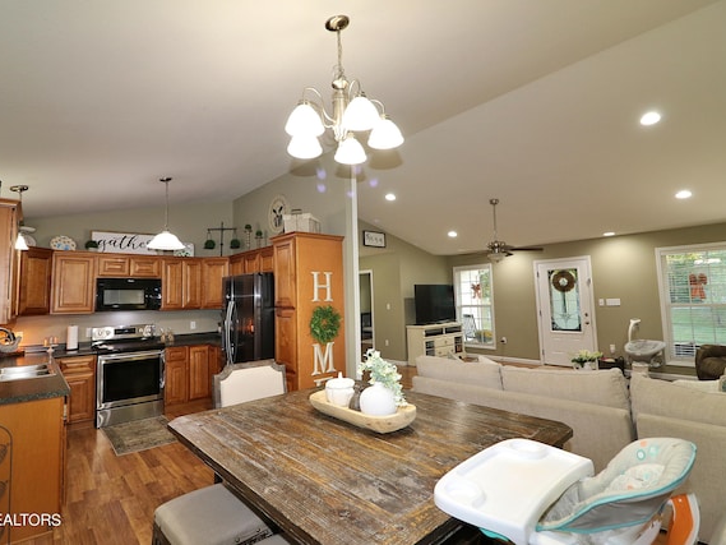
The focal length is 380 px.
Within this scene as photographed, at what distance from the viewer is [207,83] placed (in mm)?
2064

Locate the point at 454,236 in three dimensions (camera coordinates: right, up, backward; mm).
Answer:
(1813, 707, -7502)

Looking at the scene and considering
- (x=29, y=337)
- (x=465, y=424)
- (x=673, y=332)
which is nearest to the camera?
(x=465, y=424)

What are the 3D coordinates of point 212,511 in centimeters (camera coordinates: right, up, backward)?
(-62, -98, -153)

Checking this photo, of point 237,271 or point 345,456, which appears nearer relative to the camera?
point 345,456

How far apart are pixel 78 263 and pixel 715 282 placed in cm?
902

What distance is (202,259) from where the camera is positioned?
5283mm

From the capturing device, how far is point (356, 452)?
139cm

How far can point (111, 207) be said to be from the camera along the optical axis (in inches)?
182

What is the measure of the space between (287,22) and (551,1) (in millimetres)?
1367

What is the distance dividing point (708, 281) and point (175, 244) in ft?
25.2

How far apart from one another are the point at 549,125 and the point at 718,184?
8.32ft

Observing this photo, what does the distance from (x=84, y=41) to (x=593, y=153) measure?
474cm

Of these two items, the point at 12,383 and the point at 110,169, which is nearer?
the point at 12,383

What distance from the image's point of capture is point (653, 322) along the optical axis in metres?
6.48

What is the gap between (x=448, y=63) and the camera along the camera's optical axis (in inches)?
96.9

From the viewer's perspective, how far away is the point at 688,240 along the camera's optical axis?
618 centimetres

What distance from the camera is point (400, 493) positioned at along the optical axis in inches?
43.1

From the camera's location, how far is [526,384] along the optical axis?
2.62 metres

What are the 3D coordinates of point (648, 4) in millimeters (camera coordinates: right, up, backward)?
(1667, 1566, -2236)

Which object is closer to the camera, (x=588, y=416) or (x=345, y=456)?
(x=345, y=456)

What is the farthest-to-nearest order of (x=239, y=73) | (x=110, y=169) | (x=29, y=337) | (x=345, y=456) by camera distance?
(x=29, y=337)
(x=110, y=169)
(x=239, y=73)
(x=345, y=456)

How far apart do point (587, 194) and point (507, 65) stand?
11.0 ft
